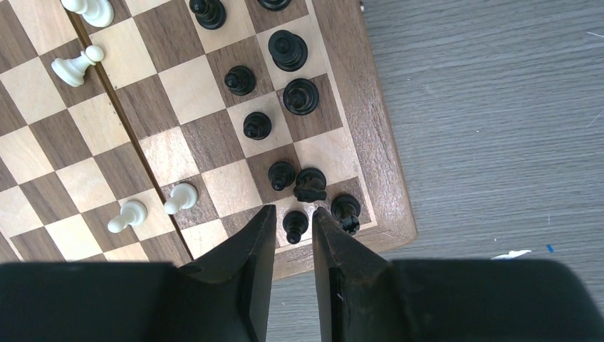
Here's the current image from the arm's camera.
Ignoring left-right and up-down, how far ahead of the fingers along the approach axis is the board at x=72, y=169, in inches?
Close to 1.7 in.
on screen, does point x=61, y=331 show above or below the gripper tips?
In the image, point x=61, y=331 is below the gripper tips.
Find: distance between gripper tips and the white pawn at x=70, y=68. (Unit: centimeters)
Approximately 13.9 cm.
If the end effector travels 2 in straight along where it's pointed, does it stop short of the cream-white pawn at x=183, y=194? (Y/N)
N
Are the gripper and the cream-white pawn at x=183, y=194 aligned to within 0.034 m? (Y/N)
N
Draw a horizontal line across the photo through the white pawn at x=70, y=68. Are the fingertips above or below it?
The fingertips appear below the white pawn at x=70, y=68 in the photo.
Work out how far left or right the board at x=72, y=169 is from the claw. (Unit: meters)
Best guess: 0.139 m left.
